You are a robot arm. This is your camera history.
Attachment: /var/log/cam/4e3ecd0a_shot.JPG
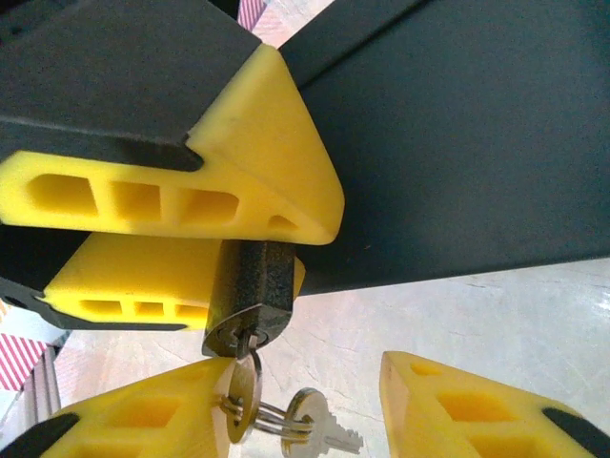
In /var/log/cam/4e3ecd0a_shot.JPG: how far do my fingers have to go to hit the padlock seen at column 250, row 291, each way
0.5 in to the left, then 1.1 in up, then 0.2 in back
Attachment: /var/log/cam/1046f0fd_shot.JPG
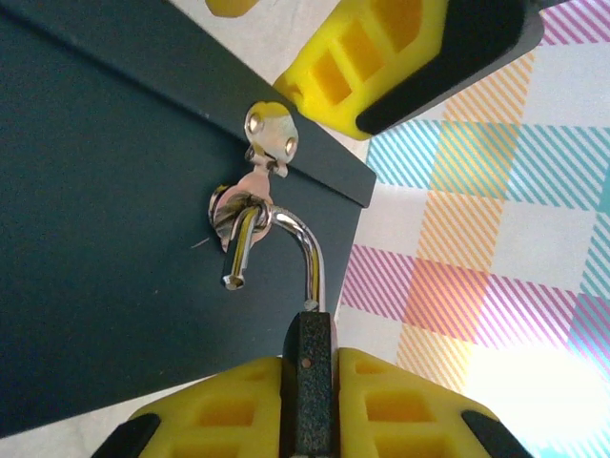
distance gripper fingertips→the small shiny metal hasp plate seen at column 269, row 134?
2.3 in
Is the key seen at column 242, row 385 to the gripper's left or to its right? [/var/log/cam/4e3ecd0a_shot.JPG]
left
